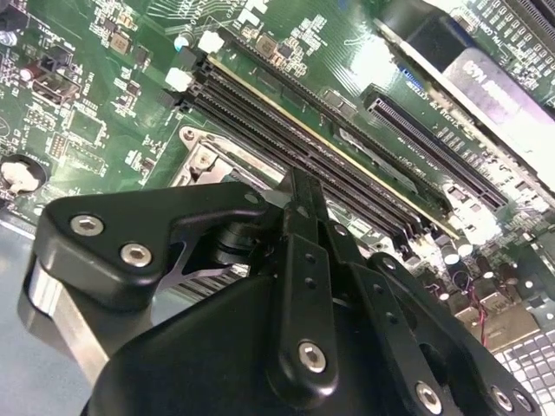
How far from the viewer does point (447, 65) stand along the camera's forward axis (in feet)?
0.27

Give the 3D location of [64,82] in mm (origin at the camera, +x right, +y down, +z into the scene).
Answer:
(-101, -59, 161)

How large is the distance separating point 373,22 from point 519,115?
0.08 meters

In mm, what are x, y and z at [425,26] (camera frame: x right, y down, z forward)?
(35, -42, 80)

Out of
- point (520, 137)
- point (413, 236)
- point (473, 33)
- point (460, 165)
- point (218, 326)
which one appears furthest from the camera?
point (413, 236)

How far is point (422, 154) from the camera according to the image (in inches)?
6.62

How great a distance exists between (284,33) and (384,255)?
3.92 inches

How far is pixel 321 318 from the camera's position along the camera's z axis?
73 millimetres

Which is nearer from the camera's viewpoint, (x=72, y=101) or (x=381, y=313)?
(x=381, y=313)

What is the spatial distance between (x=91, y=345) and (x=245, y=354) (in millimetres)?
29

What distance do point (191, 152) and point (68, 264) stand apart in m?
0.12

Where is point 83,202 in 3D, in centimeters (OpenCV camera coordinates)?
(-4.3, -0.1, 7.5)

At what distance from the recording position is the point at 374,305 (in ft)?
0.28

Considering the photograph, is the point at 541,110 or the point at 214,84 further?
the point at 214,84

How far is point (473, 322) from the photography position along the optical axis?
0.22 m

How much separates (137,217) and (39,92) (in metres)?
0.12

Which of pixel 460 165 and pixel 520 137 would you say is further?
pixel 460 165

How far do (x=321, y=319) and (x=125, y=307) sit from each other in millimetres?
41

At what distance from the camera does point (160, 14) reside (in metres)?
0.14

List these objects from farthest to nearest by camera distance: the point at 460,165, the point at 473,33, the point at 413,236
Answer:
1. the point at 413,236
2. the point at 460,165
3. the point at 473,33

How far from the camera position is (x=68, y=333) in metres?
0.07

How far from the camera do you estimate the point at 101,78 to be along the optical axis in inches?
6.36

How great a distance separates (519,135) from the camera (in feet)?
0.29
